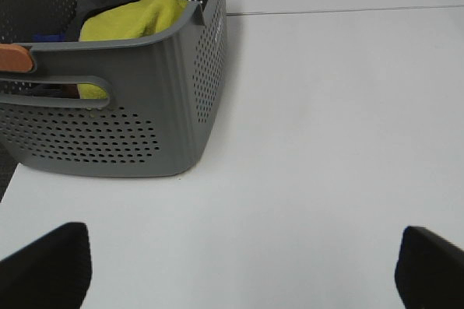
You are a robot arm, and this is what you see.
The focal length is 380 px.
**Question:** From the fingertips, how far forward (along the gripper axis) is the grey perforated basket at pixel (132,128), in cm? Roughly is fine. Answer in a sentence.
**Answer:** Looking down the gripper's axis, the fingertips are behind the grey perforated basket at pixel (132,128) by 26 centimetres.

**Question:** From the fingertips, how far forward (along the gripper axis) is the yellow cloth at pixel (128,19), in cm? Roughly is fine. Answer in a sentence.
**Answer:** Looking down the gripper's axis, the fingertips are behind the yellow cloth at pixel (128,19) by 37 centimetres.

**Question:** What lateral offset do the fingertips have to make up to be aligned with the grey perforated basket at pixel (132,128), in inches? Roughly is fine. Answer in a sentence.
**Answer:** The left/right gap between the gripper fingers and the grey perforated basket at pixel (132,128) measures 4 inches to the left.

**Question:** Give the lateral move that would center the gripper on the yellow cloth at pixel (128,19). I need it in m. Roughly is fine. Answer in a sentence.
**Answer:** With respect to the gripper tips, the lateral displacement of the yellow cloth at pixel (128,19) is 0.13 metres to the left.

